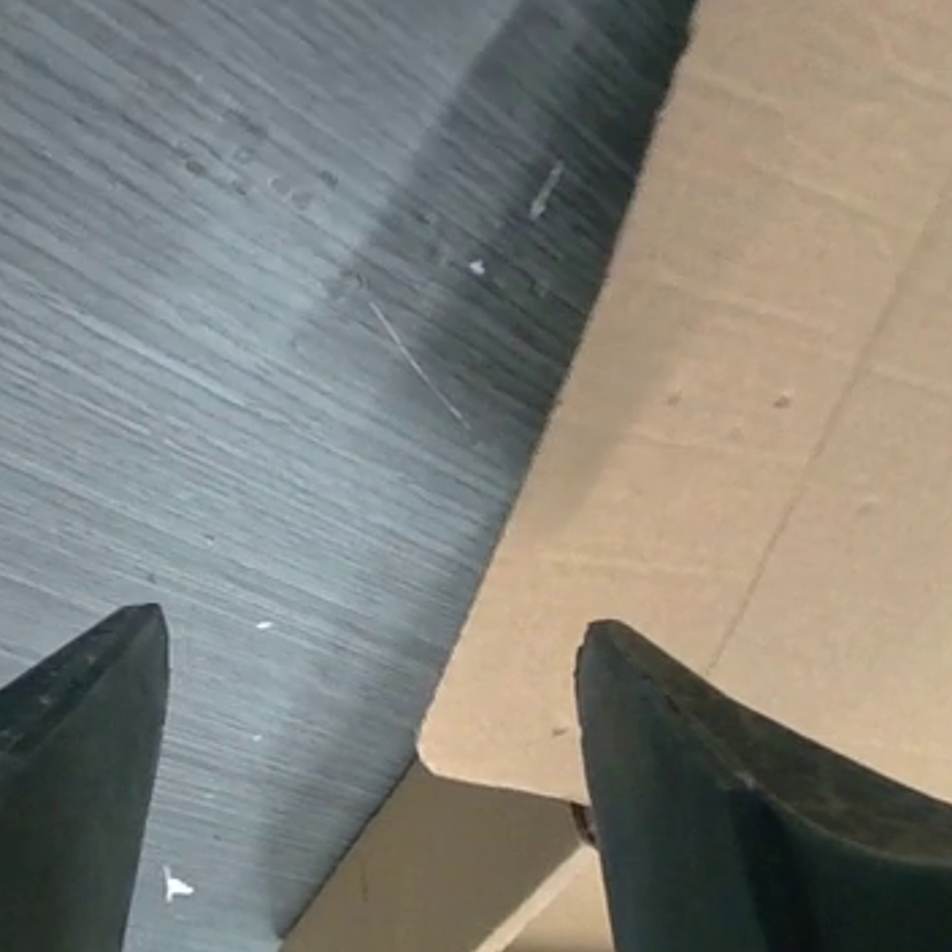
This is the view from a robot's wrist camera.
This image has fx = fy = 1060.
Estimate the camera's range to the paper box near 891,447. (Unit: mm)
Answer:
182 mm
